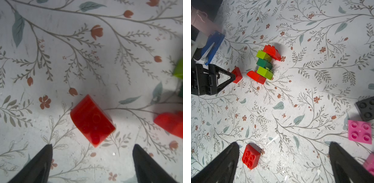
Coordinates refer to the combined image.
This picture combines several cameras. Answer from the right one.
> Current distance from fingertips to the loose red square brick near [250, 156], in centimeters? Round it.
20 cm
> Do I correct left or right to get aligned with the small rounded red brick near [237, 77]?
Left
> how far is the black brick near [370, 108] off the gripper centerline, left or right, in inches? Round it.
6 in right
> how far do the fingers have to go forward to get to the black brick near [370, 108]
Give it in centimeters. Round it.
8 cm
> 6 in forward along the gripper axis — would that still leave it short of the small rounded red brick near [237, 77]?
Yep
